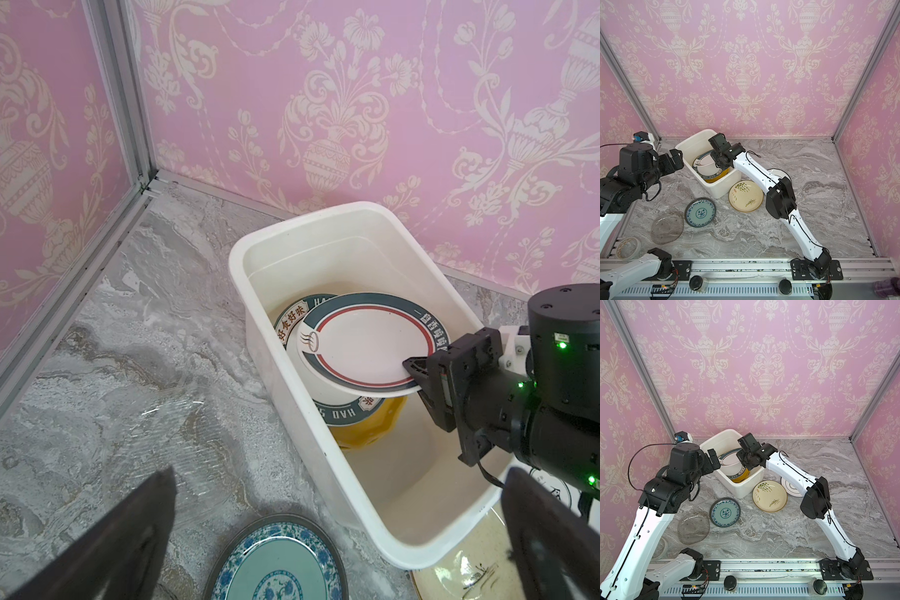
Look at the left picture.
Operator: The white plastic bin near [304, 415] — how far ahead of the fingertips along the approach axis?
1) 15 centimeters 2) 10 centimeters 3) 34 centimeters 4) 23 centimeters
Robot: 1) 15 centimeters
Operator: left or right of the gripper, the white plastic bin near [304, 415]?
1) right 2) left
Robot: 2) left
